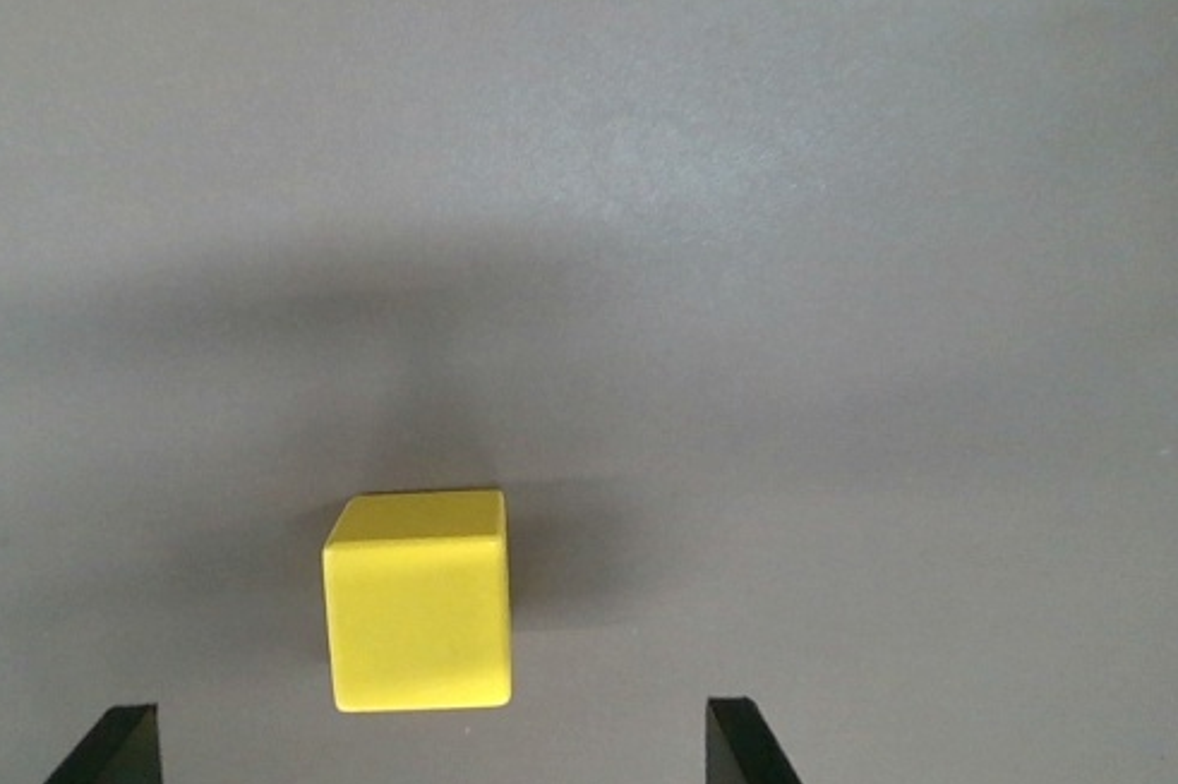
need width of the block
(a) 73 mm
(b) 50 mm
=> b
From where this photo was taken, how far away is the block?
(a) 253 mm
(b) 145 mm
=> a
